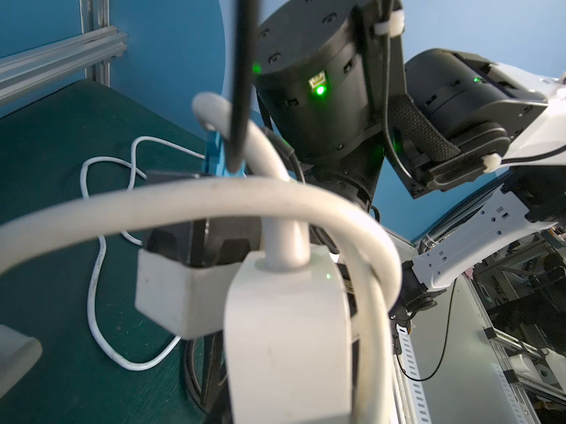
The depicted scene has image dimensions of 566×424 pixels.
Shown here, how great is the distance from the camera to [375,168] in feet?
0.551

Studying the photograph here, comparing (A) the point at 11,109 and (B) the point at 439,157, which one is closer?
(B) the point at 439,157

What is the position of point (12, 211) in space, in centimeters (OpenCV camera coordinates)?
(-33.7, -0.1, 30.0)

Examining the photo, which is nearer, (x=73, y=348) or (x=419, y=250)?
(x=73, y=348)

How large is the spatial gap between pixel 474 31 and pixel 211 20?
0.497 meters

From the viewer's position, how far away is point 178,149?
1.673 ft

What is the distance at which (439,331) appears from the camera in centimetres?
60.7

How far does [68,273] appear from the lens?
0.945 feet

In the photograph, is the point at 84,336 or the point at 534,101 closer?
the point at 534,101

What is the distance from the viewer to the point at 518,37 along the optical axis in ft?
1.528

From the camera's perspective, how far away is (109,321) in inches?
10.99

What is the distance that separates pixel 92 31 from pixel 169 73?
132 mm

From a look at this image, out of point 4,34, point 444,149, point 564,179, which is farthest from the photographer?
point 4,34

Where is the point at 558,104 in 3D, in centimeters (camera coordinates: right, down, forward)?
(18.7, -6.8, 16.5)

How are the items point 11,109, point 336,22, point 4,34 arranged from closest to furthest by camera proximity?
1. point 336,22
2. point 4,34
3. point 11,109

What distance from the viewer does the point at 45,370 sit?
0.230 meters

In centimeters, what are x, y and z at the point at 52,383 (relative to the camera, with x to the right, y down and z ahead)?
(-23.1, 16.0, 22.7)

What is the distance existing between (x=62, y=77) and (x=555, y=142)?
24.58 inches

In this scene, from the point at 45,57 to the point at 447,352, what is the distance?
0.971 m

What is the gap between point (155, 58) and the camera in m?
0.530

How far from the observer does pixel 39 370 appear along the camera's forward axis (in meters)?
0.228

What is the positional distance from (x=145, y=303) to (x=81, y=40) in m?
0.566

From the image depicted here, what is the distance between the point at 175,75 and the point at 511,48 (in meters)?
0.677
